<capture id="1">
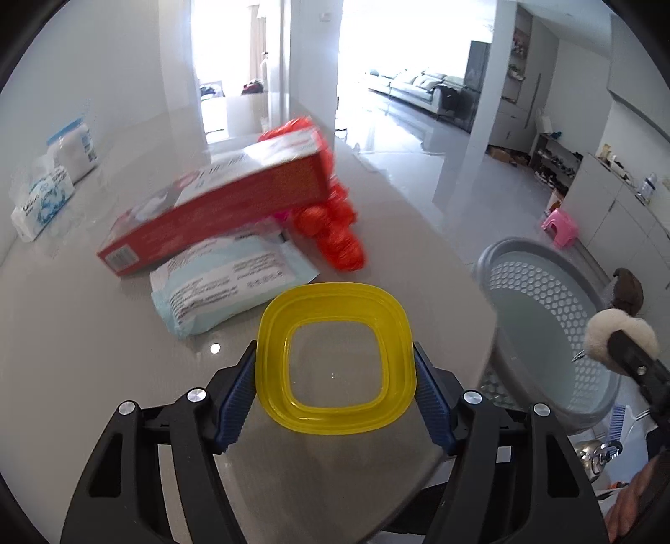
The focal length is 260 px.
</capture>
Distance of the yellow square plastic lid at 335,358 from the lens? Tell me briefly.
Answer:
About 0.152 m.
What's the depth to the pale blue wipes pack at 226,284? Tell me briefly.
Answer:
About 0.156 m.
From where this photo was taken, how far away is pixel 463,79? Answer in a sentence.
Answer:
The camera is 2.883 m from pixel 463,79.
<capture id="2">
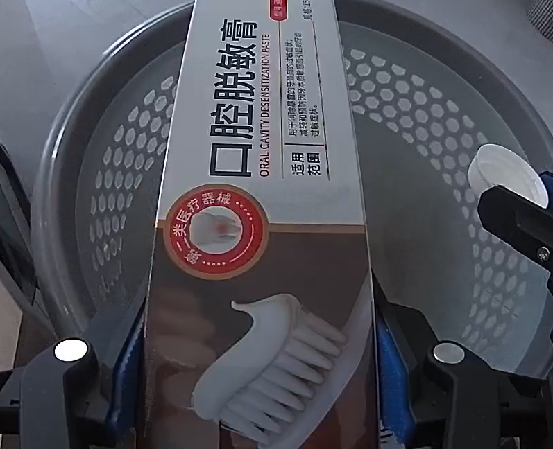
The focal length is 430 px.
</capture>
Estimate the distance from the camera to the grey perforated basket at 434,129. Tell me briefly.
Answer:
Close to 0.262 m.
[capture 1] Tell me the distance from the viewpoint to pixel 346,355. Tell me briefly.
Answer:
0.154 m.
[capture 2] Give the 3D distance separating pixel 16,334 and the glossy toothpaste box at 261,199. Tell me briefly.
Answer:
Approximately 0.086 m.
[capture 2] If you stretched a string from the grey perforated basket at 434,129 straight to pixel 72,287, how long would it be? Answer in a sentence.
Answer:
I get 0.232 m.
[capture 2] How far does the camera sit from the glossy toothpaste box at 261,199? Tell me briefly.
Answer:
About 0.103 m.
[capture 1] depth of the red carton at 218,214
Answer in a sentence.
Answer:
I'd estimate 0.160 m.
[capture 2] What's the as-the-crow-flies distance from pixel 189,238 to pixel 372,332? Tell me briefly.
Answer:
Around 0.047 m.
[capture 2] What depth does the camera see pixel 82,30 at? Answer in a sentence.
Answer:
I'd say 1.155 m.
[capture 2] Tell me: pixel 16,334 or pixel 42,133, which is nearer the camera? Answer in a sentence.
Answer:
Pixel 16,334 is in front.
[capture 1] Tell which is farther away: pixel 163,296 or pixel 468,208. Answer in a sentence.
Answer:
That would be pixel 468,208.
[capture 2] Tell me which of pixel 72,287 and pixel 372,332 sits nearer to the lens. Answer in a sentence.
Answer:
Pixel 372,332 is nearer.
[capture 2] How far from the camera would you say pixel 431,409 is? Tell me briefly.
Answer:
About 0.072 m from the camera.
